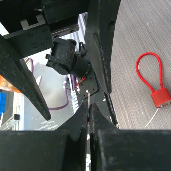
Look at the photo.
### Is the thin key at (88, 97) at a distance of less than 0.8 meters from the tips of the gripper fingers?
Yes

